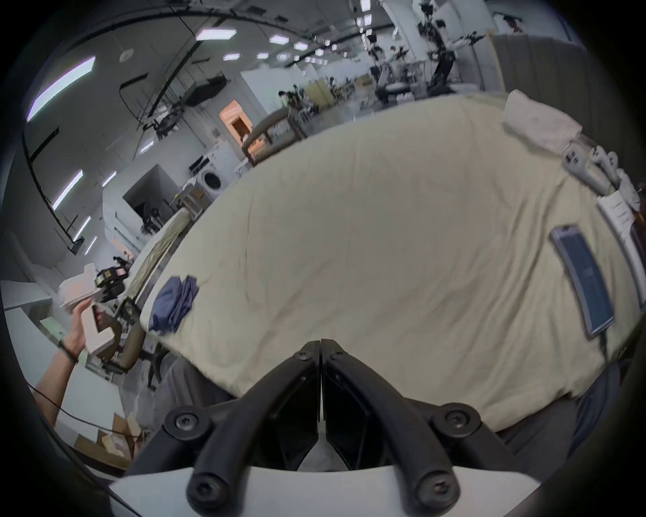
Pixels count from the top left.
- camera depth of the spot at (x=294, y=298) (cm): 27.8
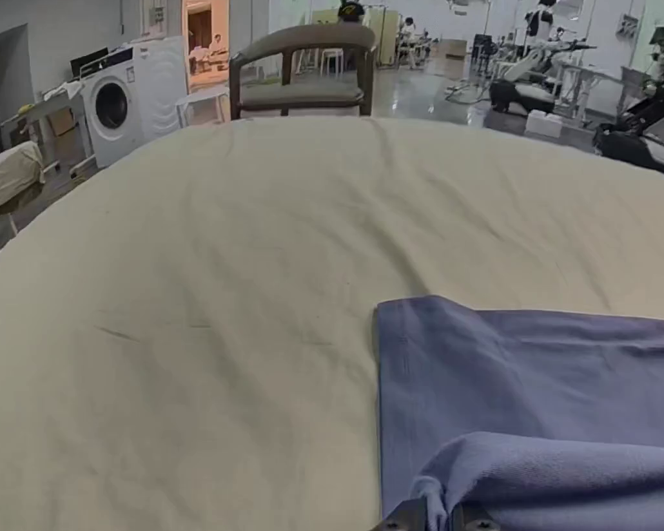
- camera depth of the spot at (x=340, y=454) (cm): 19.0
